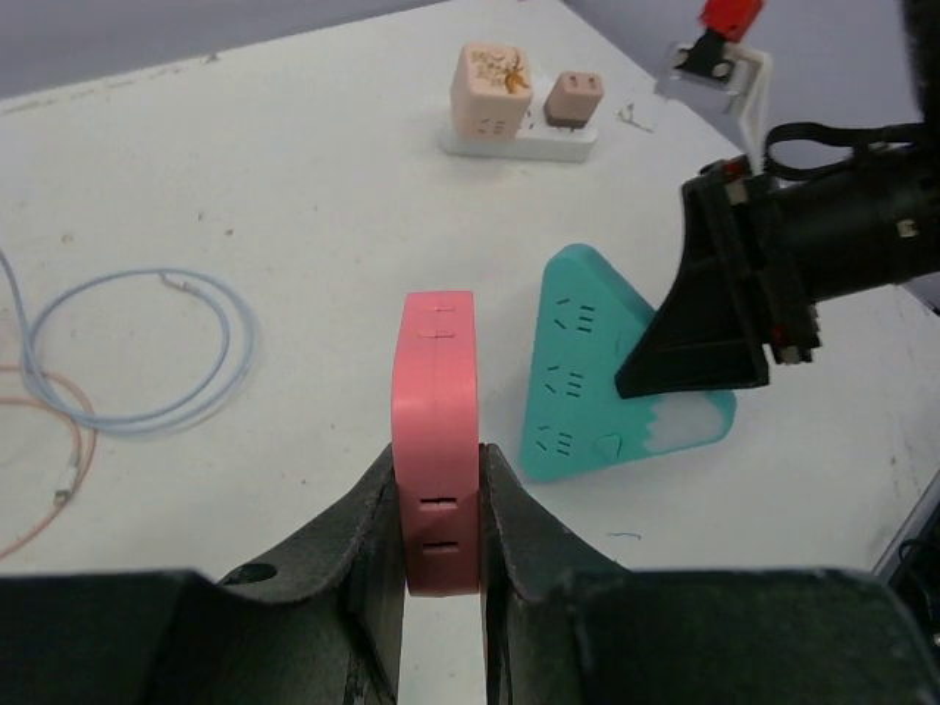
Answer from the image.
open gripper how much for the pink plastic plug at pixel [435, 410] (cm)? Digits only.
1.6
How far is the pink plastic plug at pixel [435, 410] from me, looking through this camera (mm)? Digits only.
109
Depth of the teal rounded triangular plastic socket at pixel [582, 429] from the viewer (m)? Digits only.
0.333
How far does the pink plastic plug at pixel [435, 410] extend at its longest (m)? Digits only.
0.069
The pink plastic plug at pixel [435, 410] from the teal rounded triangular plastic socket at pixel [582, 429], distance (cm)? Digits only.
23.6
